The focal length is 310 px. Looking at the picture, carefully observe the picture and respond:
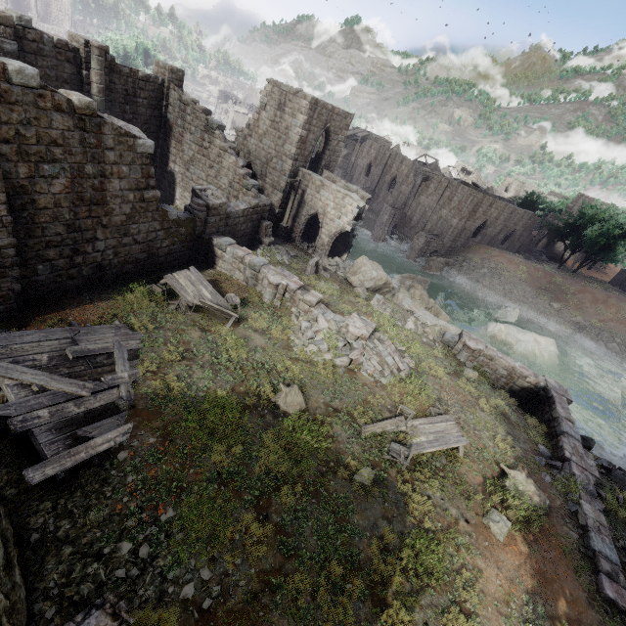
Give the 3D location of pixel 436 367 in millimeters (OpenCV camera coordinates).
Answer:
(5942, 2607, 15031)

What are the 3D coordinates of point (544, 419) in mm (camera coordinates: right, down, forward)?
(11248, 5160, 15219)

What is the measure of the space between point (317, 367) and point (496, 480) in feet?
23.2

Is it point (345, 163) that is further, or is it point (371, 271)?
point (345, 163)

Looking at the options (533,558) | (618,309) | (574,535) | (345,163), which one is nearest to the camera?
(533,558)

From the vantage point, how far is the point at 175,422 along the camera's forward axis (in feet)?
29.5

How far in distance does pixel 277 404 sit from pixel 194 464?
3.10m

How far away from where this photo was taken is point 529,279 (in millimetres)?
40281

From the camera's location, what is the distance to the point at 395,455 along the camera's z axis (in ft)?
32.3

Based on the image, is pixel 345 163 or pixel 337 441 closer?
pixel 337 441

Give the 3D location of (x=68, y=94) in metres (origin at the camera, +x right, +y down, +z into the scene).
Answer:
(-7.08, -6.35, 9.09)

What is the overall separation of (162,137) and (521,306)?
129 ft

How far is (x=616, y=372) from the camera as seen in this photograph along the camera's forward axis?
29859mm

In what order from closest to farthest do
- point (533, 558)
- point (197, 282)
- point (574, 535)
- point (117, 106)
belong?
point (533, 558) < point (574, 535) < point (197, 282) < point (117, 106)

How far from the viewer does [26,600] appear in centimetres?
539

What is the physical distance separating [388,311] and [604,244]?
4037 centimetres

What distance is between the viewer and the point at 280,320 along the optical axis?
1481 centimetres

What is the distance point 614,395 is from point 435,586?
101 feet

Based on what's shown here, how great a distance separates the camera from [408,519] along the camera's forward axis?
8.48 m

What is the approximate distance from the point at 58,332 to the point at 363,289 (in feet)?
51.0

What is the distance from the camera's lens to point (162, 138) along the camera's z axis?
21781 millimetres

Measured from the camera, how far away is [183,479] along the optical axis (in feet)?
25.3

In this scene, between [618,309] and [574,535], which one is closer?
[574,535]
